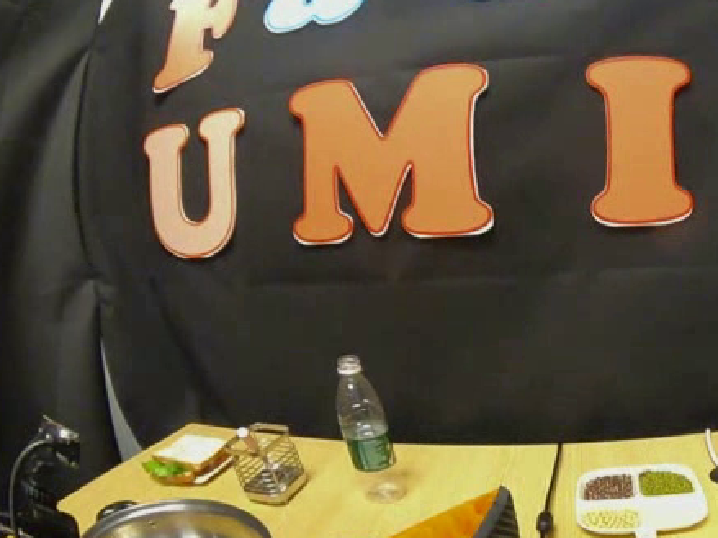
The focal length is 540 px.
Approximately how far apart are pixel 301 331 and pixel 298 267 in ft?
0.435

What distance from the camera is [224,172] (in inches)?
39.86

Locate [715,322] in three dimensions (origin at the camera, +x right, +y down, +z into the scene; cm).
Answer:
(56.3, 10.5, 69.2)

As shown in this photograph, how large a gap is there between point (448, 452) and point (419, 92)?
68.3cm

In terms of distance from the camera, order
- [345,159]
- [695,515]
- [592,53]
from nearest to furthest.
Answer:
[695,515] < [592,53] < [345,159]

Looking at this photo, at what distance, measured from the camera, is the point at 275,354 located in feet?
3.383

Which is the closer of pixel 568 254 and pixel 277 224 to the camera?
pixel 568 254

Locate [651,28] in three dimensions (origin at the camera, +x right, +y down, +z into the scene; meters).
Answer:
(0.438, -0.471, 0.691)

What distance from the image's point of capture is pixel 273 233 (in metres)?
1.000

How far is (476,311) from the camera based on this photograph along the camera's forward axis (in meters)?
0.860

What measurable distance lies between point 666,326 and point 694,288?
0.086 m

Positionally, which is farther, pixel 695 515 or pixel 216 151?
pixel 216 151

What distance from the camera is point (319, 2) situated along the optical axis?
93.6cm

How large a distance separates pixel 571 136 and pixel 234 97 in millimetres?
678

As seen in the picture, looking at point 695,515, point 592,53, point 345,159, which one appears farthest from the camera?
point 345,159

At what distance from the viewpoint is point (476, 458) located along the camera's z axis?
77.0 cm

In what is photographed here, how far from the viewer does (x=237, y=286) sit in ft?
3.425

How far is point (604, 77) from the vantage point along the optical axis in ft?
2.400

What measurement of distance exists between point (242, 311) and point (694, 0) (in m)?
1.059

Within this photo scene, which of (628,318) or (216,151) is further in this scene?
(216,151)

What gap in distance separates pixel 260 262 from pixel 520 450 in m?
0.608

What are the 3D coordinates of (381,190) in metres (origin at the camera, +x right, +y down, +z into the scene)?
(0.036, -0.150, 0.903)

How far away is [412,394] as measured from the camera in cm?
93.2
